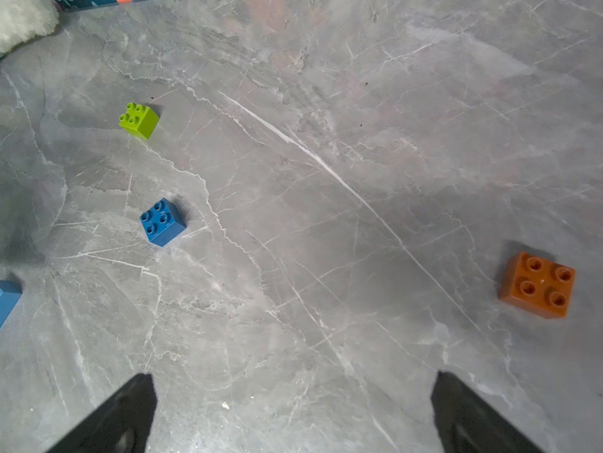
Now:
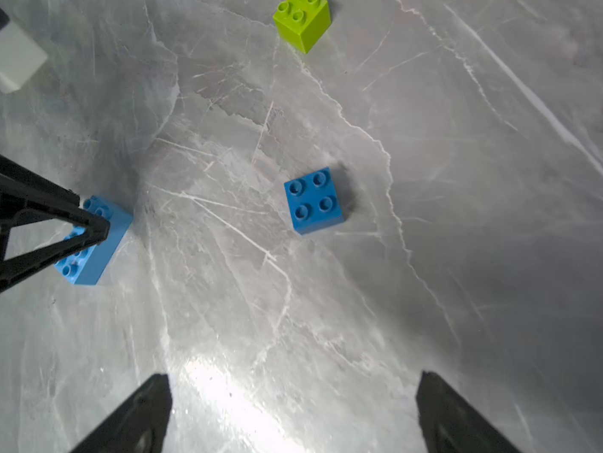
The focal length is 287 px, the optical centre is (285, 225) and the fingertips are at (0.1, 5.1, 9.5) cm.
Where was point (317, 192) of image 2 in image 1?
[158, 213]
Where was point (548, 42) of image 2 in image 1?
[270, 97]
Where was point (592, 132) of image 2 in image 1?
[297, 133]
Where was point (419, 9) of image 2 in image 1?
[206, 97]
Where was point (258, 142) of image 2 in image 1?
[126, 201]
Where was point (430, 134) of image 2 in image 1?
[223, 161]
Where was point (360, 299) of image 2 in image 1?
[203, 269]
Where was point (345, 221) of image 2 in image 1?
[186, 227]
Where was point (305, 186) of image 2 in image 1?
[151, 213]
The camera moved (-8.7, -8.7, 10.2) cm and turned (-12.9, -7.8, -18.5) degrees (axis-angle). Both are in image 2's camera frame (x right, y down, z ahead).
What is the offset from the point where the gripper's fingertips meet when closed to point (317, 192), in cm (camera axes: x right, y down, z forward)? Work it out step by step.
Match in image 1: (158, 213)
Lens distortion: small
Without the rotation = (158, 213) rotated by (12.9, 7.8, 18.5) degrees = (217, 115)
Shift in x = 217 - 317 = -100 px
Pixels from centre = 217 - 285 = -68 px
Depth = (focal length · move right - pixels from centre · move ahead) / shift = (287 · (-8.7) - (-68) · 10.2) / (-100) = (-2496.9 - (-693.6)) / (-100) = -1803.3 / (-100) = 18.0 cm
Right of the camera = (x - centre x) · depth / focal length = (317 - 285) · 18.0 / 287 = 2.0 cm
Down from the camera = (y - centre y) · depth / focal length = (192 - 225) · 18.0 / 287 = -2.1 cm
Offset = (right, down, depth) - fingertips = (2.0, -2.1, 18.0) - (0.1, 5.1, 9.5) = (1.9, -7.2, 8.5) cm
Is that point where the fingertips would close? no
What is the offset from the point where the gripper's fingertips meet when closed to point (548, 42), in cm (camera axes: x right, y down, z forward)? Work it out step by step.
Match in image 1: (270, 97)
Lens distortion: small
Without the rotation = (270, 97) rotated by (12.9, 7.8, 18.5) degrees = (369, 17)
Shift in x = 369 - 548 = -179 px
Pixels from centre = 369 - 285 = 84 px
Depth = (focal length · move right - pixels from centre · move ahead) / shift = (287 · (-8.7) - 84 · 10.2) / (-179) = (-2496.9 - 856.8) / (-179) = -3353.7 / (-179) = 18.7 cm
Right of the camera ≈ 17.1 cm
Down from the camera ≈ -11.1 cm
Offset = (right, down, depth) - fingertips = (17.1, -11.1, 18.7) - (0.1, 5.1, 9.5) = (17.0, -16.2, 9.2) cm
Is that point where the fingertips would close? no
